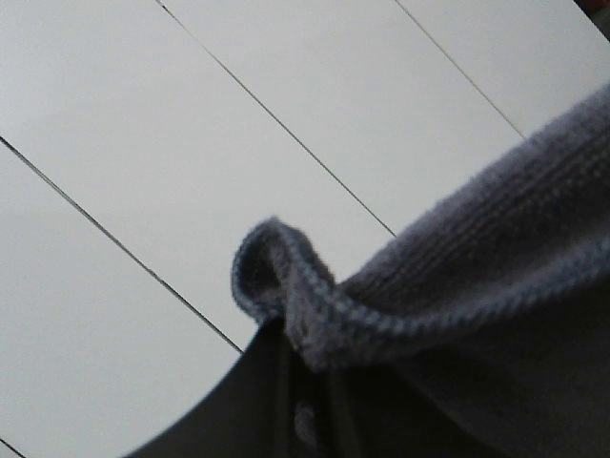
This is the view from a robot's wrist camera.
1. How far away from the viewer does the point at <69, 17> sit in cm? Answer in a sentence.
The scene depth at the point at <69, 17> is 81 cm.
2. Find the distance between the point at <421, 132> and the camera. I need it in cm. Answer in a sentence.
The camera sees the point at <421, 132> at a depth of 101 cm.
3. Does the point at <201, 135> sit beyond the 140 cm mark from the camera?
no
